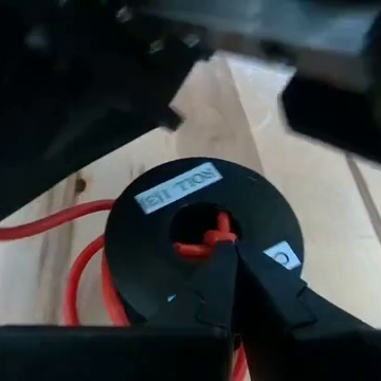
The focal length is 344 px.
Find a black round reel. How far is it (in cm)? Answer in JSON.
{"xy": [172, 195], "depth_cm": 11.7}
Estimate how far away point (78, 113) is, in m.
0.094
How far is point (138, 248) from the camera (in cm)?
10.6
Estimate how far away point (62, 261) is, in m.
0.124
